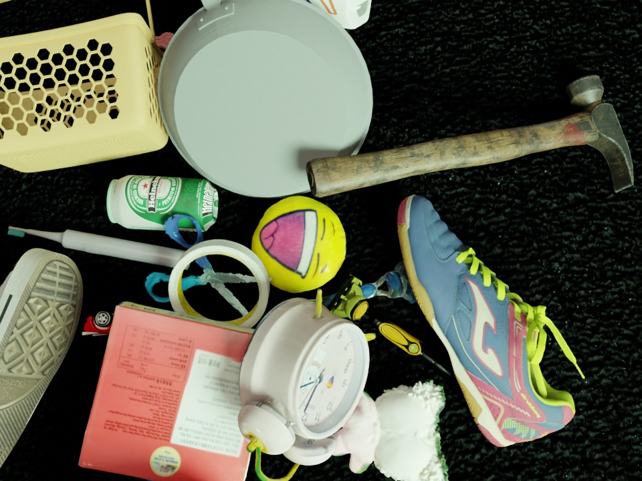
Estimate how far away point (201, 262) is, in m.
0.58
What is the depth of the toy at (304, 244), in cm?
59.9
